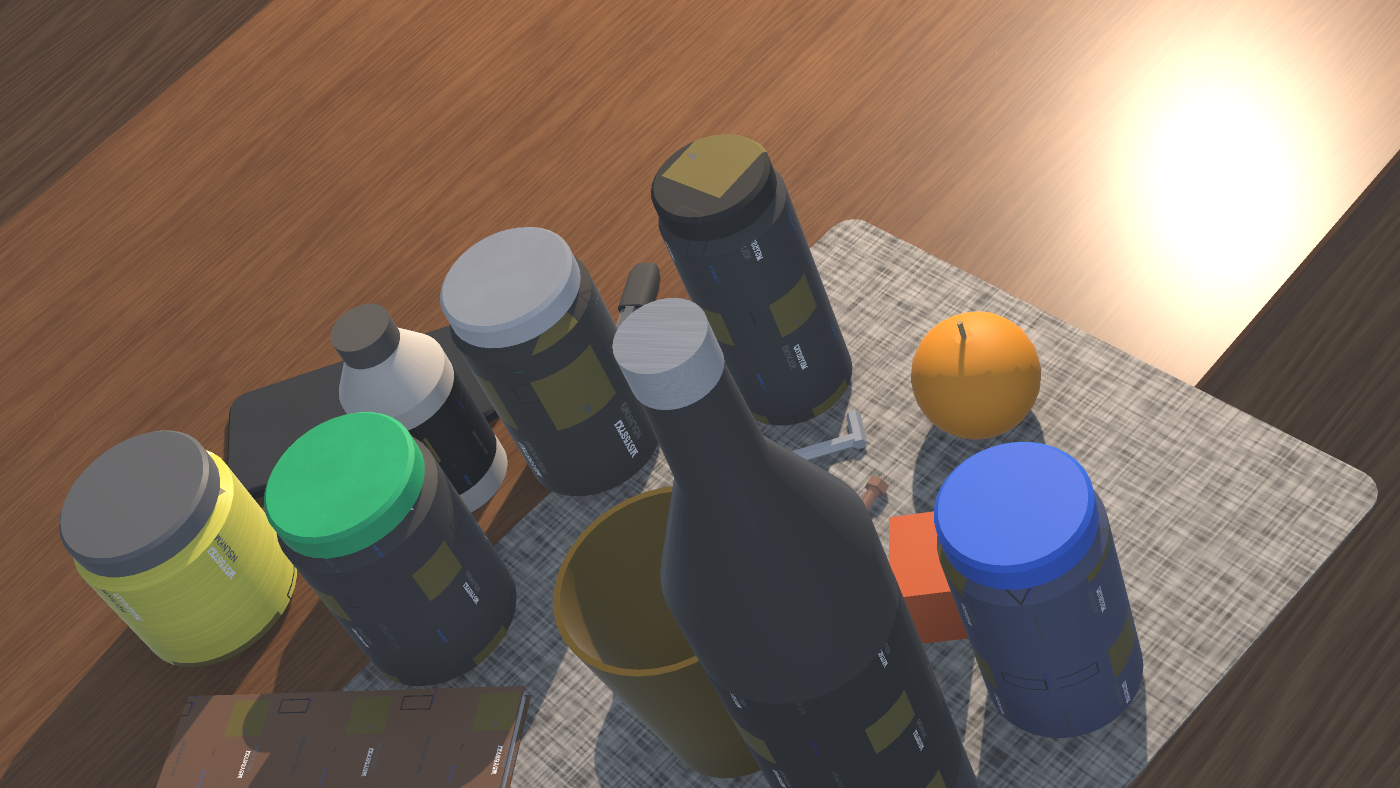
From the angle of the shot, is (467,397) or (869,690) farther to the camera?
(467,397)

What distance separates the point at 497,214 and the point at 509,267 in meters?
0.24

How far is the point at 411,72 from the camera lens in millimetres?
1228

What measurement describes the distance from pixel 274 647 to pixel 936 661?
0.34m

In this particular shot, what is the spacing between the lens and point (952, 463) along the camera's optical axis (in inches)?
35.06

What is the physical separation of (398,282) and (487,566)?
271 millimetres

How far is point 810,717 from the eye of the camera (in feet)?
2.17

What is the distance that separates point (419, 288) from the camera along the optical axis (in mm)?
1089

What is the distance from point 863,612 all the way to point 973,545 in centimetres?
8.2

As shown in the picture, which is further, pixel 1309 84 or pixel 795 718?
pixel 1309 84

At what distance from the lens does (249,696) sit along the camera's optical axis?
0.92 m

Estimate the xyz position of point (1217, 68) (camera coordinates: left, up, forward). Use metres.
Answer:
(-0.273, 0.172, 1.006)

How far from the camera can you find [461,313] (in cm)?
86.5

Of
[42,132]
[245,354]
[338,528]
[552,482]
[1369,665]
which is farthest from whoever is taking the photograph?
[42,132]

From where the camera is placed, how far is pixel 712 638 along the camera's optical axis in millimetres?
634

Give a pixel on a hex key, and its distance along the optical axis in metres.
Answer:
(839,442), 0.911 metres

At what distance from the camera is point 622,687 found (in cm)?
75.1

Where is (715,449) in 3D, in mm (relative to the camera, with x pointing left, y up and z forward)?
(-5, -17, 588)
